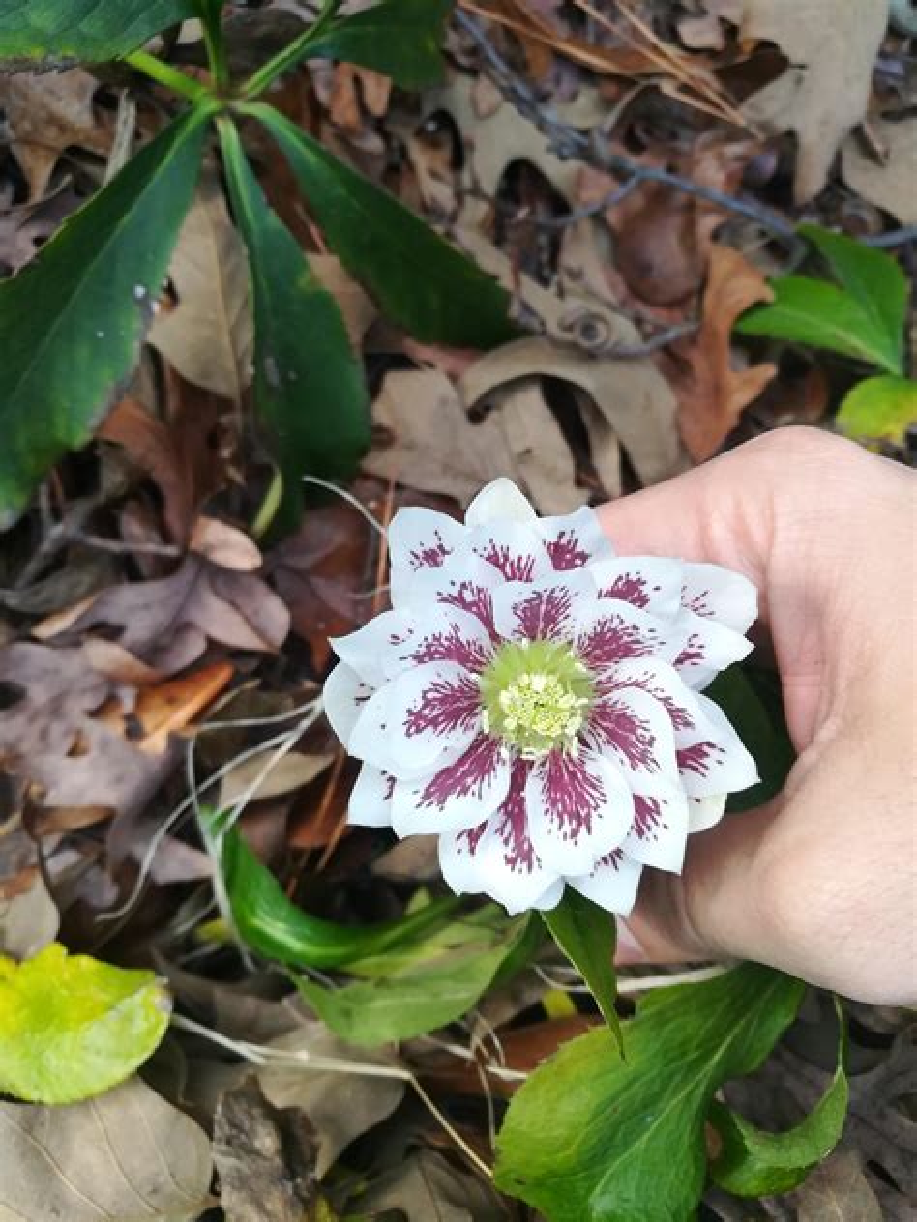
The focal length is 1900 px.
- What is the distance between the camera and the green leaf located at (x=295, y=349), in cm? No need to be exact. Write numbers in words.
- Fifty-four centimetres.
